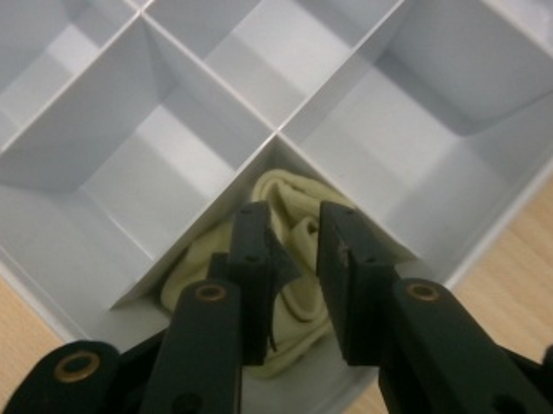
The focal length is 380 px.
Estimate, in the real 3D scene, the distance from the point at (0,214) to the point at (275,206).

approx. 8.4 cm

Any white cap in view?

nope

